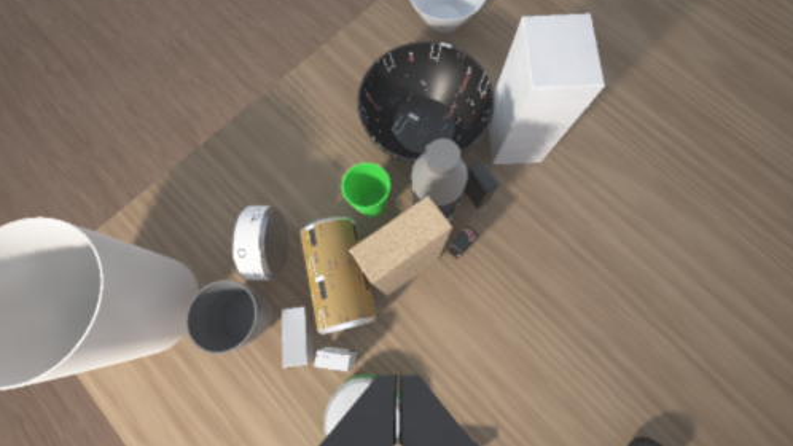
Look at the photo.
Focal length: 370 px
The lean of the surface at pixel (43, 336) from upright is 4 degrees.
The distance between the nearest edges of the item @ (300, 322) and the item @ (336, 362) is 14 mm.
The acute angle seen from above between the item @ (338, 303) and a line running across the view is 76 degrees.
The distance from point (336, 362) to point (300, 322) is 67 mm.
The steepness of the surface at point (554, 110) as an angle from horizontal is 90 degrees.
